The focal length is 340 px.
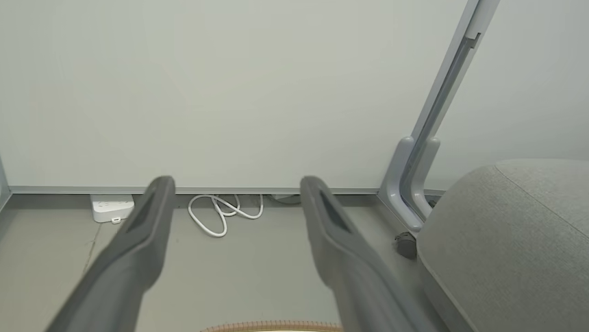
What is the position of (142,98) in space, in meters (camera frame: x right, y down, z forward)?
(-0.303, -0.136, 0.638)

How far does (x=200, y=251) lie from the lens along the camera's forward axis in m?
0.730

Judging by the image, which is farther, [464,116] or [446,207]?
[464,116]

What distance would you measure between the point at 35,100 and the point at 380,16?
70.1 centimetres

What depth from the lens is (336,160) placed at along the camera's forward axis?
870 mm

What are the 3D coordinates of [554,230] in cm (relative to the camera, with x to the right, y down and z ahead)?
(34.9, 8.7, 48.8)

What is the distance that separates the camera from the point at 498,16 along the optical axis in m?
0.775

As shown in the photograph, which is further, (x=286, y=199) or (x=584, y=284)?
(x=286, y=199)

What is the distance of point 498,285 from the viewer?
0.533 m

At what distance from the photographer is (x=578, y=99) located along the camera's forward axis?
0.982 m

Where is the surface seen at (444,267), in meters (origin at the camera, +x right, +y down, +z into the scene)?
(0.267, 0.182, 0.637)

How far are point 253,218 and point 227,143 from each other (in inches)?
8.82

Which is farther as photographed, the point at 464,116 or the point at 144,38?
the point at 464,116

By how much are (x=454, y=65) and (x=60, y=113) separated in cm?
86.7

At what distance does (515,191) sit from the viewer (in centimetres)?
55.6

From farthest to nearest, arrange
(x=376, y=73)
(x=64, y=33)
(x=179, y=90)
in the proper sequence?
(x=376, y=73) → (x=179, y=90) → (x=64, y=33)

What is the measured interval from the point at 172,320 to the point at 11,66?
547 millimetres

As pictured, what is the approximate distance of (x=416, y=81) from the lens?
81.0cm

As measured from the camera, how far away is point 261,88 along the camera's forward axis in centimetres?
70.5

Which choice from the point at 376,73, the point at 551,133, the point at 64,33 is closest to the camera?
the point at 64,33

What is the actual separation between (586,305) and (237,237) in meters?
0.603

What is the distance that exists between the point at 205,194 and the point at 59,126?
0.354 m

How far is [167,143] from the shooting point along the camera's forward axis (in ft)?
2.317
